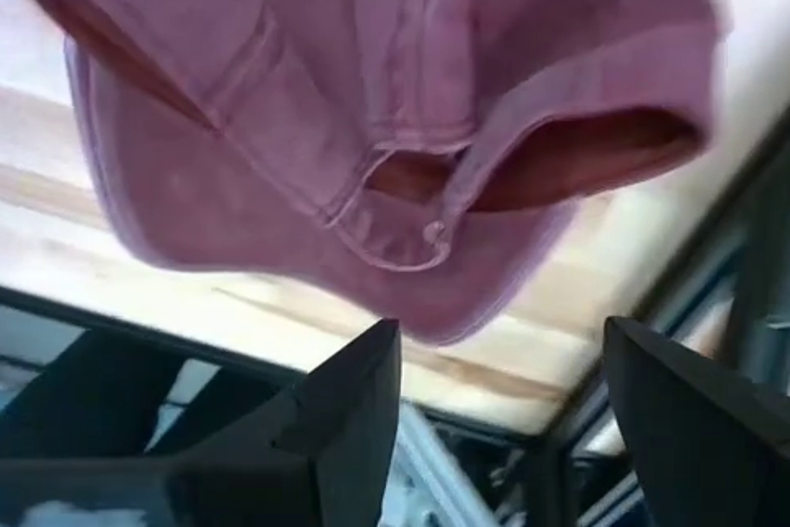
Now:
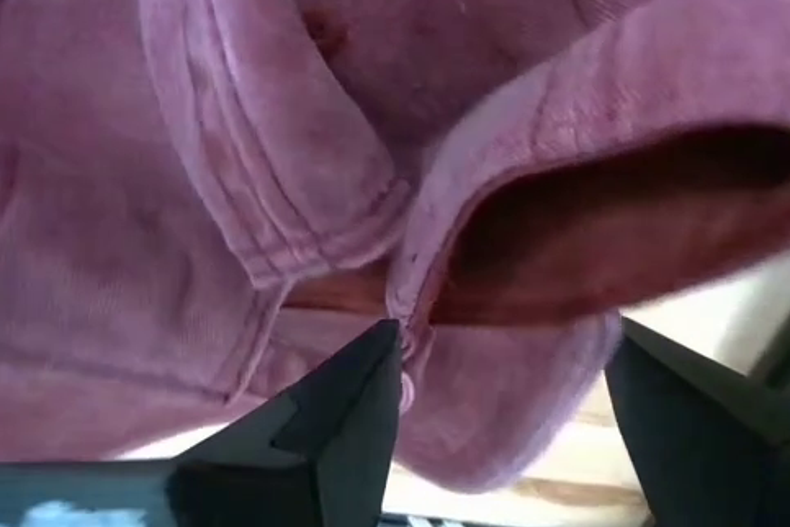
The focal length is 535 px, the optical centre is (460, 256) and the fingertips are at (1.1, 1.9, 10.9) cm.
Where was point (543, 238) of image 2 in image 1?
[548, 153]
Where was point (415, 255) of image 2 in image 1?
[480, 163]
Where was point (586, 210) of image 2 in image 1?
[575, 141]
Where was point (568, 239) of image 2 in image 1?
[561, 155]
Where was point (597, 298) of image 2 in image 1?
[571, 189]
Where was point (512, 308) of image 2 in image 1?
[520, 197]
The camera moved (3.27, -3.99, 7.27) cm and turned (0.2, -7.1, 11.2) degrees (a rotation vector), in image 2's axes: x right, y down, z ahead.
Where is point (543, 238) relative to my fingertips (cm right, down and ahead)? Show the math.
In image 1: (548, 153)
Lens distortion: small
Corrected for the turn = (548, 153) rotated by (-0.2, 7.1, -11.2) degrees = (595, 130)
Disparity in y = 130 - 238 = -108 px
Pixels from centre = 130 - 256 = -126 px
Depth = (focal length * move down - pixels from centre * move ahead) / disparity = (535 * (-3.99) - (-126) * 7.27) / (-108) = (-2134.65 - (-916.02)) / (-108) = -1218.63 / (-108) = 11.3 cm
Right of the camera = (x - centre x) * depth / focal length = (543 - 460) * 11.3 / 535 = 1.8 cm
Down from the camera = (y - centre y) * depth / focal length = (238 - 256) * 11.3 / 535 = -0.4 cm
Offset = (right, down, depth) - fingertips = (1.8, -0.4, 11.3) - (1.1, 1.9, 10.9) = (0.7, -2.3, 0.4) cm
Between the fingers? no
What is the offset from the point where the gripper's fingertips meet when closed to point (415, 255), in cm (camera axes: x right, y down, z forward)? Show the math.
In image 1: (480, 163)
Lens distortion: small
Corrected for the turn = (480, 163) rotated by (-0.2, 7.1, -11.2) degrees = (528, 155)
Disparity in x = 528 - 415 = 113 px
Pixels from centre = 528 - 460 = 68 px
Depth = (focal length * move right - pixels from centre * move ahead) / disparity = (535 * 3.27 - 68 * 7.27) / 113 = (1749.45 - 494.36) / 113 = 1255.09 / 113 = 11.1 cm
Right of the camera = (x - centre x) * depth / focal length = (415 - 460) * 11.1 / 535 = -0.9 cm
Down from the camera = (y - centre y) * depth / focal length = (255 - 256) * 11.1 / 535 = 0.0 cm
Offset = (right, down, depth) - fingertips = (-0.9, 0.0, 11.1) - (1.1, 1.9, 10.9) = (-2.0, -1.9, 0.2) cm
Between the fingers? maybe
